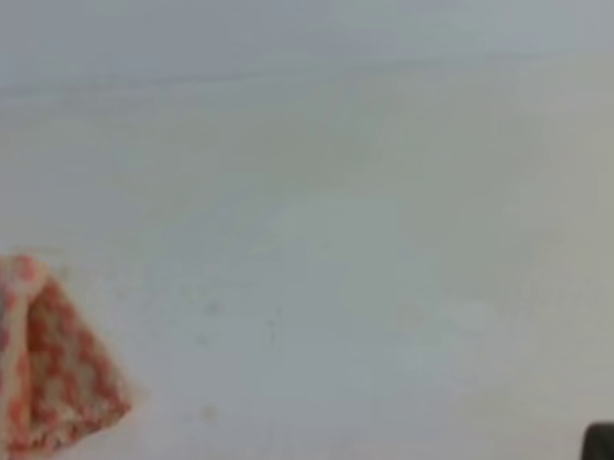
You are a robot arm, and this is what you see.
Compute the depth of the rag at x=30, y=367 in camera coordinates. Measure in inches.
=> 13.7 inches.
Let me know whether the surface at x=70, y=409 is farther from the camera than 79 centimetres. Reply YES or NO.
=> NO.
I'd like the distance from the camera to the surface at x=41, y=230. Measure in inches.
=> 17.8 inches.
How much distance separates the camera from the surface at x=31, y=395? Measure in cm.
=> 33.6 centimetres.
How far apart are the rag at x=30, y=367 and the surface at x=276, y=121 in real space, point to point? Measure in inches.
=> 10.0 inches.
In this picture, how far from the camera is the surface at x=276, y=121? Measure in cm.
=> 54.5 centimetres.
